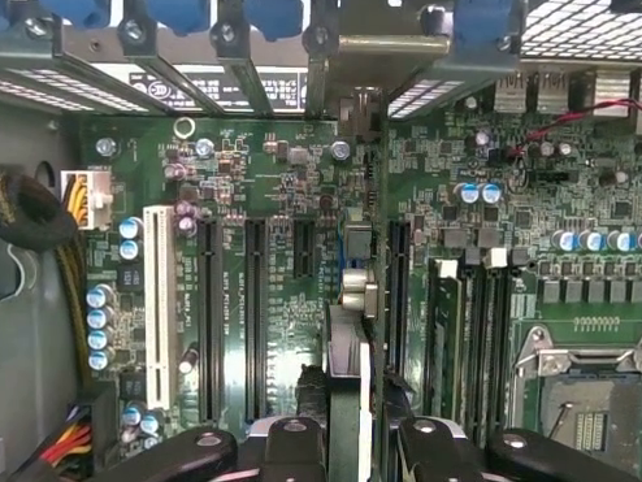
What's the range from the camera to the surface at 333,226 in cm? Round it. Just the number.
22
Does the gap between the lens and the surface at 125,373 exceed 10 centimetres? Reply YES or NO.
YES.
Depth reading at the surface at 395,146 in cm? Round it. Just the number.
22
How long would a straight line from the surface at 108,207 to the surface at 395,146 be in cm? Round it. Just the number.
12
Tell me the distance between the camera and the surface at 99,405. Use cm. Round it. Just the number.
21
